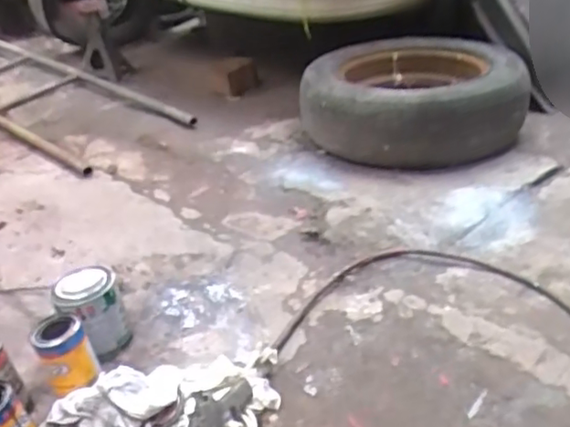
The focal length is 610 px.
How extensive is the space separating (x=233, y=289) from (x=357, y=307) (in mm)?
236

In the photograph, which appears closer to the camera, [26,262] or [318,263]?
[318,263]

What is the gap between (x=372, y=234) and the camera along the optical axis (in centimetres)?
117.0

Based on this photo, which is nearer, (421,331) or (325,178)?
(421,331)

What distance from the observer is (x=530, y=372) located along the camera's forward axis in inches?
35.00

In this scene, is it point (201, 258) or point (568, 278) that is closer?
point (568, 278)

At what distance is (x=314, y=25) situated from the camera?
1.809 m

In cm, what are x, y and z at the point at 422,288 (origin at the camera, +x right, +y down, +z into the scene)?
(24.1, 13.2, 105.9)

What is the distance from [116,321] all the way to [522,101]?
999mm

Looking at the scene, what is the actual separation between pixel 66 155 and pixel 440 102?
1.057 meters

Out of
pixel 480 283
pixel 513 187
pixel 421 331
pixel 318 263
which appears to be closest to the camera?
pixel 421 331

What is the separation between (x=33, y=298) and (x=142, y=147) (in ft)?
2.141

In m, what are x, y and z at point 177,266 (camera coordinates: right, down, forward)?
(-0.216, 0.108, 1.249)

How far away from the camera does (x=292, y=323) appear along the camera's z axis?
103.1 centimetres

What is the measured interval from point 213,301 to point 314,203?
1.195 ft

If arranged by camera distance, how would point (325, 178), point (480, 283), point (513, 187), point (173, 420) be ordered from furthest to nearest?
point (325, 178) → point (513, 187) → point (480, 283) → point (173, 420)

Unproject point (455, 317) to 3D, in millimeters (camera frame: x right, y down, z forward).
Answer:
(280, 172, 989)

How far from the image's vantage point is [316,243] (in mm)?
1200

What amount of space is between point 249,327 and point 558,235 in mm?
611

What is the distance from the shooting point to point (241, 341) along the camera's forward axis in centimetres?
101.7

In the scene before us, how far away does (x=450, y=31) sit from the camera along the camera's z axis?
181.5cm

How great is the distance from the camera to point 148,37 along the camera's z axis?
2.608 meters

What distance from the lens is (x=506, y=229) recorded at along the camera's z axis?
3.909 ft
